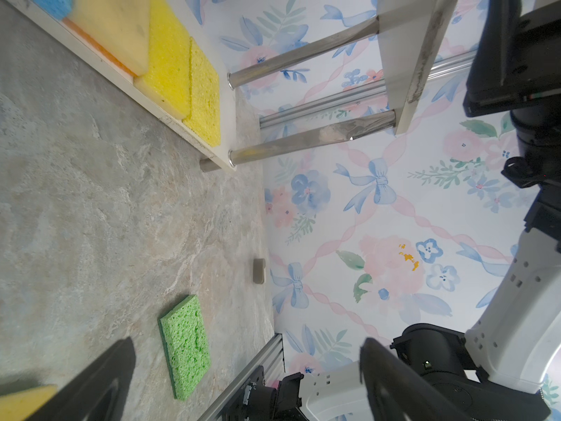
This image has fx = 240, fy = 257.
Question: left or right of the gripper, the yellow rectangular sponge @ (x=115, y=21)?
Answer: left

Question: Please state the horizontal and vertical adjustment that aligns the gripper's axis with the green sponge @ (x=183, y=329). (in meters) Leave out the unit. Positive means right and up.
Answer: [-0.089, -0.202]

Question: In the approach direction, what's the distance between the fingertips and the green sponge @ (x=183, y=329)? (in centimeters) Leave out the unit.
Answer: 17.6

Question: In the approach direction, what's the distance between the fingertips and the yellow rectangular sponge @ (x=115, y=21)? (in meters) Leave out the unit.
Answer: 0.198

